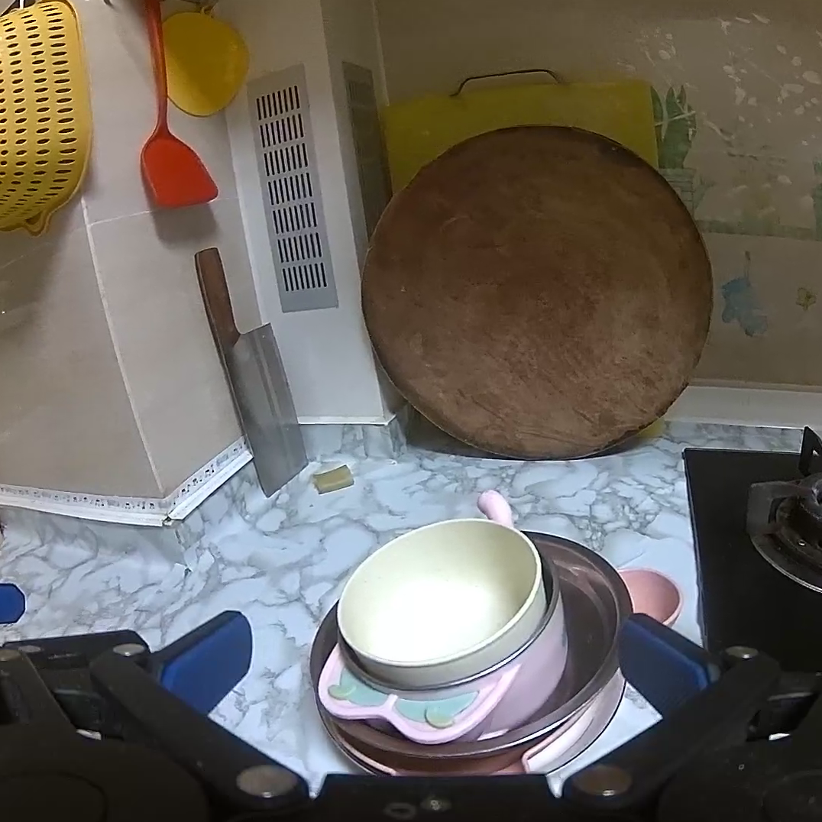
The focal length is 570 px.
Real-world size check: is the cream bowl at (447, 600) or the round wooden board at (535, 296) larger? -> The round wooden board.
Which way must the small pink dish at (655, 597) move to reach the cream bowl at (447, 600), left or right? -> Left.
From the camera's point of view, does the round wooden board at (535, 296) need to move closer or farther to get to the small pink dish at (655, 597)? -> Closer.
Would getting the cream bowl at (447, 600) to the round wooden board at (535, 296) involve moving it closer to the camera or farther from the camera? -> Farther.
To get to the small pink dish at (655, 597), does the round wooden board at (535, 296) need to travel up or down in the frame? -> Down.
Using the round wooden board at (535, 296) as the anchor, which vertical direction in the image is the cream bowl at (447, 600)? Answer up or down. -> Down.
